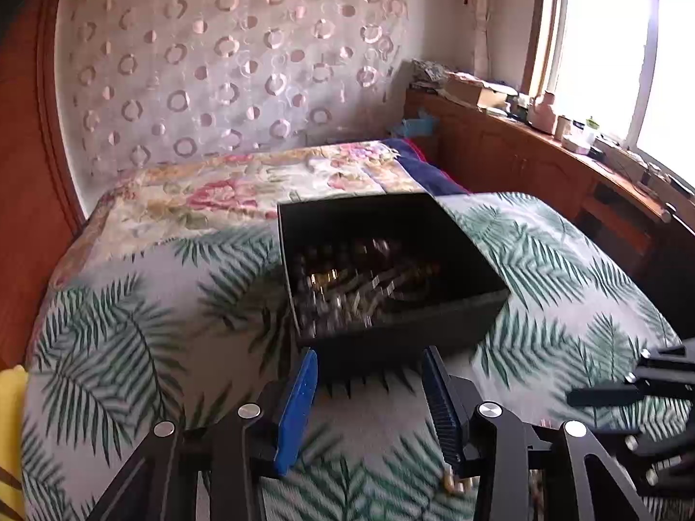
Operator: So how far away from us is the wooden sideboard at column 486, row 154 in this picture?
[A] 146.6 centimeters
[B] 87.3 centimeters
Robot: [A] 146.6 centimeters
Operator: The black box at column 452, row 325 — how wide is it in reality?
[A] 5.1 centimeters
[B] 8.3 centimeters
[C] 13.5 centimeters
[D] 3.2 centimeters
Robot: [C] 13.5 centimeters
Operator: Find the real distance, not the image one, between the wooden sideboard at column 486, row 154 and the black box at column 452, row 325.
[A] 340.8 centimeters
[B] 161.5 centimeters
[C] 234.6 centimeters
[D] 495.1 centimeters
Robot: [B] 161.5 centimeters
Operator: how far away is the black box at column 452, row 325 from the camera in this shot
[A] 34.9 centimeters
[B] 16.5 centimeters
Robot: [B] 16.5 centimeters
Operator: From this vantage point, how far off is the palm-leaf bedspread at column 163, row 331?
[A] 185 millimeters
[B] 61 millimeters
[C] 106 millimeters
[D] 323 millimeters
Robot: [A] 185 millimeters
